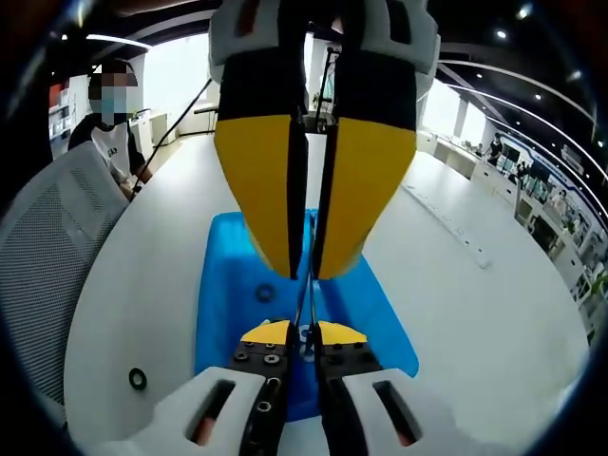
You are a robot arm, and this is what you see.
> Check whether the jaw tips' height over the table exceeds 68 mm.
nope
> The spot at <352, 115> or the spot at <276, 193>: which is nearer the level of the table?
the spot at <276, 193>
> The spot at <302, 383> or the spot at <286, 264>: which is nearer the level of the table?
the spot at <302, 383>
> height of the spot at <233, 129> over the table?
150 mm
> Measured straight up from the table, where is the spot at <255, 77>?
164 mm
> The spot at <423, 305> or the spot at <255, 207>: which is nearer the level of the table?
the spot at <423, 305>
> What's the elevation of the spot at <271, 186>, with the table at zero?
136 mm
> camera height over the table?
159 mm
